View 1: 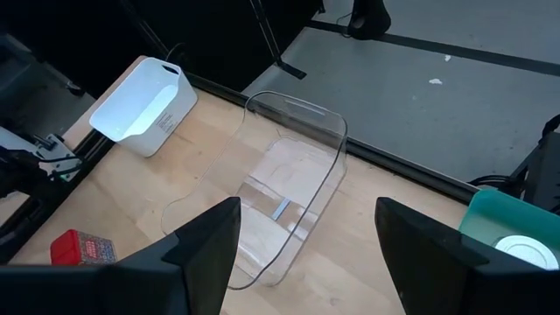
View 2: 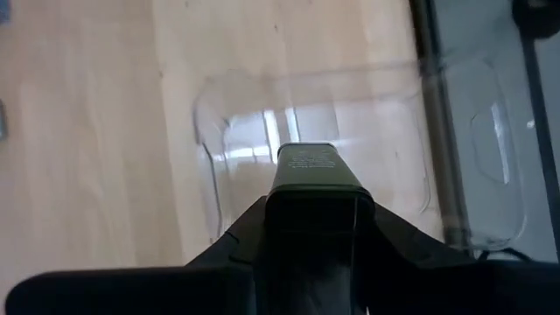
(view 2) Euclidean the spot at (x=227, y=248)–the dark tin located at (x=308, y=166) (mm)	48
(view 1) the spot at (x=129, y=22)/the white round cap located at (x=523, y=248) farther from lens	spot at (x=129, y=22)
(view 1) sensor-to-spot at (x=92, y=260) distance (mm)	448
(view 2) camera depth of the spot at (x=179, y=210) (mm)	300
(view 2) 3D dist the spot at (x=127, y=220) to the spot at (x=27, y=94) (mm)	164
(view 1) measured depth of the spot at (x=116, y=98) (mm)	612
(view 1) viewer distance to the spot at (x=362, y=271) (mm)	375
